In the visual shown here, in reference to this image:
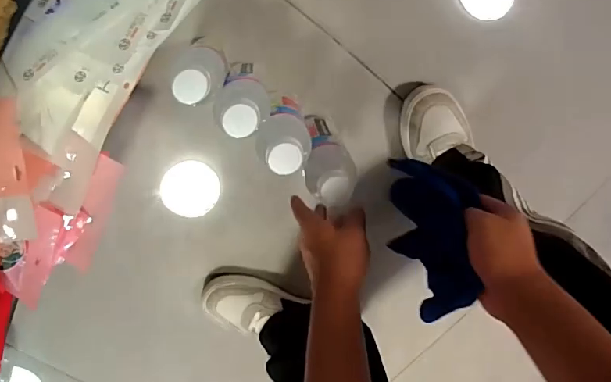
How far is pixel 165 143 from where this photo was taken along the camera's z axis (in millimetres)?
717

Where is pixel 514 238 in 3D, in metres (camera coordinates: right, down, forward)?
(0.172, 0.035, 0.370)

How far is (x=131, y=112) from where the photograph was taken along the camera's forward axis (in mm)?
669

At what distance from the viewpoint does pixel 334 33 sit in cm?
65.9

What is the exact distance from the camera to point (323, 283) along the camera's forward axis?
0.46 metres

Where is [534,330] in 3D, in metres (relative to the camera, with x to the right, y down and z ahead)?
(0.181, 0.106, 0.337)

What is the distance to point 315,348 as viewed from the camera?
0.42 m

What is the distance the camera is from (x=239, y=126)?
19.48 inches

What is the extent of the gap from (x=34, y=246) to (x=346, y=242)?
40.6 cm

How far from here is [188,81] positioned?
0.46 metres

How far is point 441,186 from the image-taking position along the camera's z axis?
1.500 ft

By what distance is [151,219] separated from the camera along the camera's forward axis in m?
0.76

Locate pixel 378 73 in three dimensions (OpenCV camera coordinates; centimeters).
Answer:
(10.0, -17.5, 68.4)
